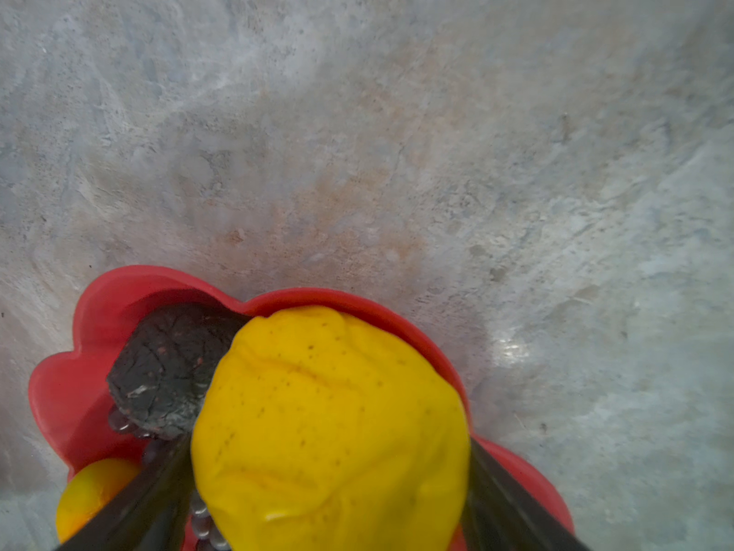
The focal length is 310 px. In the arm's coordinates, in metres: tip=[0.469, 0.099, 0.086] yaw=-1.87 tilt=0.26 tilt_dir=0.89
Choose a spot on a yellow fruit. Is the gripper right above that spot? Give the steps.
Yellow fruit: at (330, 446)
Going straight down, the gripper lands at: (353, 330)
Gap right in the picture ≈ 0.007 m (measured parallel to the ground, though from here the point appears left of the landing spot)
Gap up in the picture ≈ 0.025 m (measured parallel to the ground, though from here the point appears below the landing spot)
Picture right, in the arm's axes = (cos(yaw), sin(yaw)) = (cos(-1.87), sin(-1.87)) = (-0.295, -0.956)
Picture up, in the arm's axes = (-sin(yaw), cos(yaw)) = (0.956, -0.295)
Move = gap right × picture right + gap up × picture up = 0.007 × (-0.295, -0.956) + 0.025 × (0.956, -0.295) = (0.022, -0.014) m
New position = tip + move = (0.469, 0.099) + (0.022, -0.014) = (0.491, 0.085) m
Distance to move = √(0.022² + (-0.014)²) = 0.026 m
Lined up (within 0.02 m)? 0.026 ≥ 0.02, so no
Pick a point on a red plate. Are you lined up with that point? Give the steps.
Red plate: at (69, 400)
Going straight down, the gripper lands at: (353, 330)
Gap right in the picture ≈ -0.141 m
Gap up in the picture ≈ -0.035 m
Picture right, in the arm's axes = (cos(yaw), sin(yaw)) = (cos(-1.87), sin(-1.87)) = (-0.295, -0.956)
Picture up, in the arm's axes = (-sin(yaw), cos(yaw)) = (0.956, -0.295)
Move = gap right × picture right + gap up × picture up = -0.141 × (-0.295, -0.956) + (-0.035) × (0.956, -0.295) = (0.008, 0.145) m
New position = tip + move = (0.469, 0.099) + (0.008, 0.145) = (0.477, 0.244) m
Distance to move = √(0.008² + 0.145²) = 0.145 m
Lined up (within 0.02 m)? 0.145 ≥ 0.02, so no
